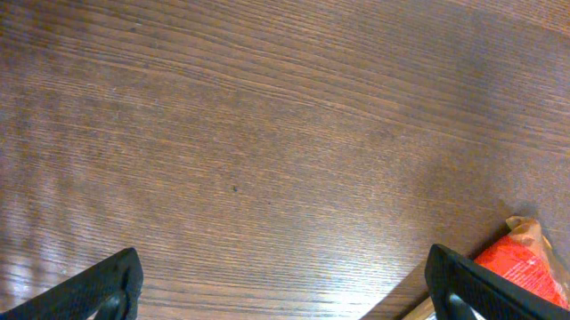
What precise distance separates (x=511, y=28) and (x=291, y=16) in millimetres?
188

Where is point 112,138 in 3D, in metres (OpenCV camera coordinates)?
(-0.120, -0.016, 0.199)

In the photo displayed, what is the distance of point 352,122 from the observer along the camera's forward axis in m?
0.22

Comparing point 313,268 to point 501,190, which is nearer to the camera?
point 313,268

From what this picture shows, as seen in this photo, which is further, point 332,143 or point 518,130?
point 518,130

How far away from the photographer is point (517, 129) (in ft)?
0.81

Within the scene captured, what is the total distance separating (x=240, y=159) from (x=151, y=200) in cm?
6.9

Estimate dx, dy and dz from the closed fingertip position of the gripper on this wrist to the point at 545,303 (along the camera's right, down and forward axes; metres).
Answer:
(0.056, -0.003, -0.034)

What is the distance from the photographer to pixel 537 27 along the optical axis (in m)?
0.24

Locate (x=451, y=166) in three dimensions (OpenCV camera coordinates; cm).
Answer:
(13.8, 0.5, 23.9)

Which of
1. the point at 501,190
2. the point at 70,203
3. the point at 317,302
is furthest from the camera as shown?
the point at 501,190

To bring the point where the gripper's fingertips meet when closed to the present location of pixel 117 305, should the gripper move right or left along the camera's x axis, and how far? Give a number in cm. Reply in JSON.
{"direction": "left", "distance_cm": 4.8}

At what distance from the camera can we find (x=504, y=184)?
248 millimetres

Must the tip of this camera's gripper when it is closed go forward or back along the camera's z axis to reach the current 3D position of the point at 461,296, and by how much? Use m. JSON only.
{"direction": "back", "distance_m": 0.019}

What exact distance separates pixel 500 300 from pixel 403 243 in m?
0.18

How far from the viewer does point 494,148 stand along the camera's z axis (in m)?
0.24

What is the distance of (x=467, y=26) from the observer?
0.770 ft

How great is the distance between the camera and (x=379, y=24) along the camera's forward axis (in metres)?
0.22

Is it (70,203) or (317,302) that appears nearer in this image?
(70,203)

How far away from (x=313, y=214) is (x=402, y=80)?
127 millimetres

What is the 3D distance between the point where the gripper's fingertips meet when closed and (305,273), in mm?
141

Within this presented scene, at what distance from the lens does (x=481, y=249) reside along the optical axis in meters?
0.25

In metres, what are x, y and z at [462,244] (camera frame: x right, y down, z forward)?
(0.151, 0.072, 0.245)

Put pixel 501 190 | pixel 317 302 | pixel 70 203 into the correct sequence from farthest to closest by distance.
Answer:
pixel 501 190
pixel 317 302
pixel 70 203

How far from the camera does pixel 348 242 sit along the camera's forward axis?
229mm

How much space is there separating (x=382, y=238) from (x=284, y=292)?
0.09m

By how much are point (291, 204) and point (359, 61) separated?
0.400 feet
